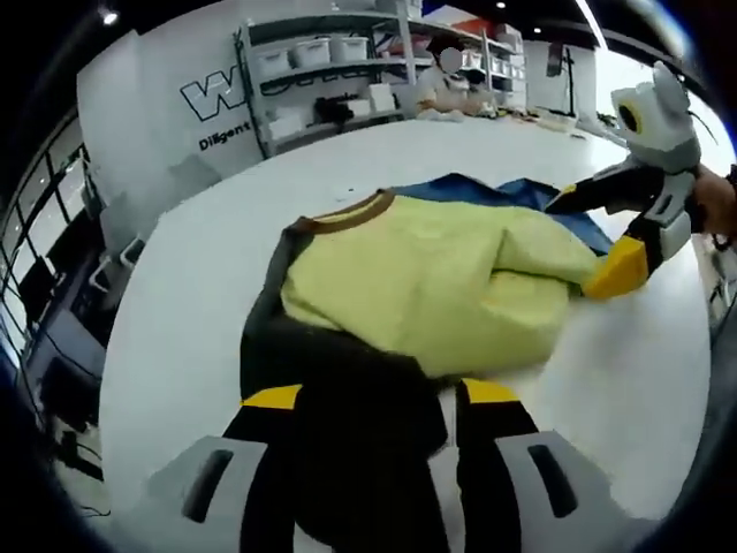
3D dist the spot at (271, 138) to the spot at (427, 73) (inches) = 47.5
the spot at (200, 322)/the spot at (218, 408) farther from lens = spot at (200, 322)
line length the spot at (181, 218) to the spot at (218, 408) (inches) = 24.0
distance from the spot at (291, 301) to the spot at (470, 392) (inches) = 5.9
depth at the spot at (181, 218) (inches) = 19.9
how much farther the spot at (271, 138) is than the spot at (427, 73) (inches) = 14.7
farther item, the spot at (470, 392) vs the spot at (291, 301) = spot at (291, 301)
